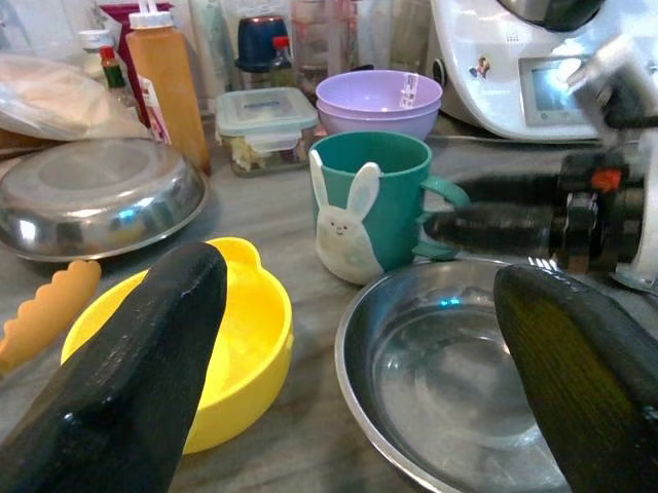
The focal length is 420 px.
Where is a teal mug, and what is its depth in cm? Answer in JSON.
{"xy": [371, 179], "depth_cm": 24.0}
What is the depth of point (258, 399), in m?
0.186
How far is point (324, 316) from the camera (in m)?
0.273
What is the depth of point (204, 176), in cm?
41.3
